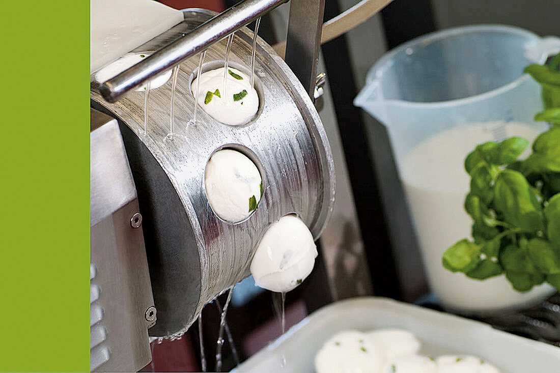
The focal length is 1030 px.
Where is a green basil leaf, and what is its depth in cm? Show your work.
Position in the image: (516, 201)
Edges: (500, 172), (535, 230)
Size in pixels = √((535 - 500)² + (230 - 172)²) = 68 px
True size ≈ 6.1 cm
Distance from the camera = focal length · true size / size in pixels = 1030 · 6.1 / 68 = 92.4 cm
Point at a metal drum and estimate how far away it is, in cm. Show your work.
Position in the image: (183, 162)
Edges: (174, 334), (250, 32)
Size in pixels = √((250 - 174)² + (334 - 32)²) = 311 px
True size ≈ 19.3 cm
Distance from the camera = focal length · true size / size in pixels = 1030 · 19.3 / 311 = 63.9 cm
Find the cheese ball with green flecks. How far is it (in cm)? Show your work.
Position in the image: (232, 184)
Edges: (225, 149), (240, 221)
Size in pixels = √((240 - 225)² + (221 - 149)²) = 74 px
True size ≈ 4.4 cm
Distance from the camera = focal length · true size / size in pixels = 1030 · 4.4 / 74 = 61.2 cm
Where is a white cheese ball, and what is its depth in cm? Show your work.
Position in the image: (284, 255)
Edges: (268, 289), (301, 220)
Size in pixels = √((301 - 268)² + (289 - 220)²) = 76 px
True size ≈ 4.9 cm
Distance from the camera = focal length · true size / size in pixels = 1030 · 4.9 / 76 = 66.4 cm
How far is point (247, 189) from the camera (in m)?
0.623
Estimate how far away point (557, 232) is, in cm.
91.3
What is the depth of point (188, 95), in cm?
63.3
